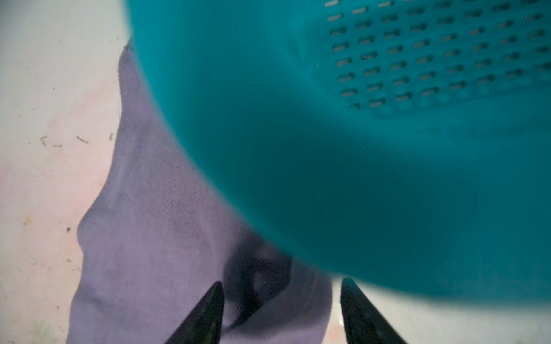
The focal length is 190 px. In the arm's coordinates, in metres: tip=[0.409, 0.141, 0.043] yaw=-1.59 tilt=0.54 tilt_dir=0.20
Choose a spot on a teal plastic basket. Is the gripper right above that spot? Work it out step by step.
Teal plastic basket: at (362, 118)
Where the gripper would land: (282, 268)
Error right in the image ≈ 0.049 m
Error up in the image ≈ 0.087 m
Image right, in the arm's axes = (cos(yaw), sin(yaw)) = (cos(-1.59), sin(-1.59)) = (-0.019, -1.000)
Image up, in the arm's axes = (-sin(yaw), cos(yaw)) = (1.000, -0.019)
Move = error right × image right + error up × image up = 0.049 × (-0.019, -1.000) + 0.087 × (1.000, -0.019) = (0.086, -0.051) m
Target = tip + move = (0.409, 0.141) + (0.086, -0.051) = (0.495, 0.090) m
Distance to move = √(0.086² + (-0.051)²) = 0.100 m
Lined up (within 0.02 m)? 0.100 ≥ 0.02, so no
